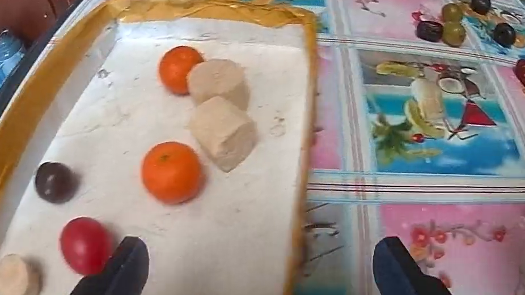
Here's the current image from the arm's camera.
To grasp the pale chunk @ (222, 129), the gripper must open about 0.041 meters.
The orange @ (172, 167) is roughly 0.033 meters across.
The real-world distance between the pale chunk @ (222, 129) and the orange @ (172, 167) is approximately 0.036 meters.
